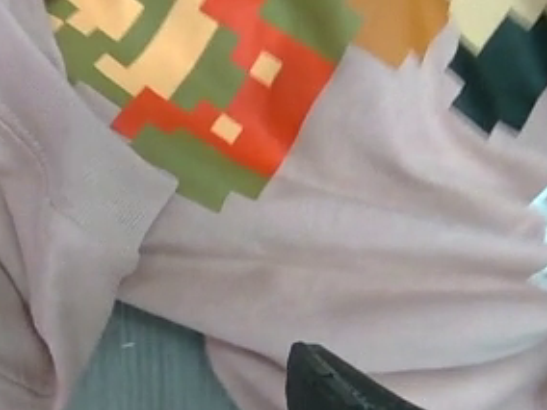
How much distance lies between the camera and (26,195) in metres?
0.197

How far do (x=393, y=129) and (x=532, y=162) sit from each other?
1.63 inches

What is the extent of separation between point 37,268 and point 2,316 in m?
0.024

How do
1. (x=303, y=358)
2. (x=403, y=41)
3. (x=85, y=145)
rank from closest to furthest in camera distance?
(x=303, y=358)
(x=85, y=145)
(x=403, y=41)

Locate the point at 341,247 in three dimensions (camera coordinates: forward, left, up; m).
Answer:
(0.199, -0.017, -0.011)

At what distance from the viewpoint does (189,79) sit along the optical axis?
20.8 cm

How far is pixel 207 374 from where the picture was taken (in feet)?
0.757

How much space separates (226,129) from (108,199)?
0.128ft

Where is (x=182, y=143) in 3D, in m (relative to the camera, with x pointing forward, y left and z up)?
(0.202, 0.025, 0.016)

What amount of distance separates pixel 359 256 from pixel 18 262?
0.296 feet

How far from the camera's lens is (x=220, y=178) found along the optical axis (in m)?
0.201

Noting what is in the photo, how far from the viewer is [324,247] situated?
20.0cm

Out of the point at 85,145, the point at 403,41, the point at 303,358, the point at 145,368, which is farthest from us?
the point at 145,368

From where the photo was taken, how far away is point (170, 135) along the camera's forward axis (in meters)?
0.202

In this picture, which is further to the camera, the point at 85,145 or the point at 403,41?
the point at 403,41

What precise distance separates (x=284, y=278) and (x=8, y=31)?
9.5 centimetres

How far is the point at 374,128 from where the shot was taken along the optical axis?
0.201 m

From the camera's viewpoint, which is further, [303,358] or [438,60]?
[438,60]

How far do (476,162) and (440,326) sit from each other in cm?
4.5

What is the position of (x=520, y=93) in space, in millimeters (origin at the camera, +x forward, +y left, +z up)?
(217, -65, 29)

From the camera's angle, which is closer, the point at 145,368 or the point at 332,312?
the point at 332,312

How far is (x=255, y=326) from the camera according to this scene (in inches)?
8.00

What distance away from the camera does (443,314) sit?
0.645 feet
